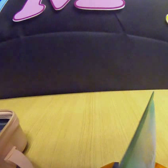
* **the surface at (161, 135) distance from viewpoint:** 0.20 m.
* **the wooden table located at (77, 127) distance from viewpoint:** 0.27 m.
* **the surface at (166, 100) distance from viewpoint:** 0.34 m.
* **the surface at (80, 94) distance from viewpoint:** 0.44 m.
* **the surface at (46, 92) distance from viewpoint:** 0.45 m.
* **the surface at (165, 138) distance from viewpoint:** 0.19 m.
